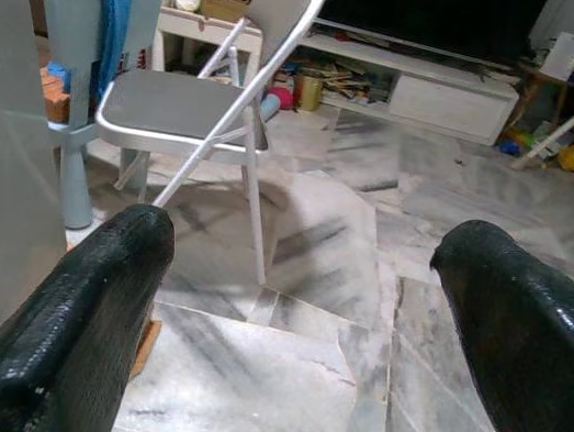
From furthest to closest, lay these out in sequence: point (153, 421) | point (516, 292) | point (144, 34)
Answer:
point (144, 34)
point (153, 421)
point (516, 292)

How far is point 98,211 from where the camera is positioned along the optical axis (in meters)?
1.278

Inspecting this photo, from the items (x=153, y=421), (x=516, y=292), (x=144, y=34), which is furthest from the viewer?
(x=144, y=34)

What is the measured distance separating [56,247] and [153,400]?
1.190 ft

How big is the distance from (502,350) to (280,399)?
0.935 meters

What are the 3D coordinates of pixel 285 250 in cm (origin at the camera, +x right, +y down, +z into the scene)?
(-0.5, 10.1, 132.8)

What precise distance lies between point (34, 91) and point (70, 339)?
2.183 ft

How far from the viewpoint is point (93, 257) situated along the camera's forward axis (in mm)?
72

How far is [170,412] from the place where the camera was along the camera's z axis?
34.07 inches

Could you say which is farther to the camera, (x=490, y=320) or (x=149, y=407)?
(x=149, y=407)

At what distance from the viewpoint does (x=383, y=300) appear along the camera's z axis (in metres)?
1.242

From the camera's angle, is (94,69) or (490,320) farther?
(94,69)

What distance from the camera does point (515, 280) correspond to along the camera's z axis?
77 mm

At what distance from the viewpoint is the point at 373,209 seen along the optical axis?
160.5 cm

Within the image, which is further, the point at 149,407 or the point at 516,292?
the point at 149,407

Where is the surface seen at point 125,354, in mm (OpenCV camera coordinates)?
(-30, 26, 81)

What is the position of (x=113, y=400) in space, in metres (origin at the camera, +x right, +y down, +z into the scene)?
(-0.031, 0.033, 0.077)

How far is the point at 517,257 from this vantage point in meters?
0.082

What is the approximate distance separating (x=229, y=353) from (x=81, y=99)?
70.1cm

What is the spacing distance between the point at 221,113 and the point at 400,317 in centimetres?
70.2

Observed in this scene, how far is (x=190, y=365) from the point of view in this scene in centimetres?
95.7

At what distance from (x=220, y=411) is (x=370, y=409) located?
1.066 ft

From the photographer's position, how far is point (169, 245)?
0.341 ft
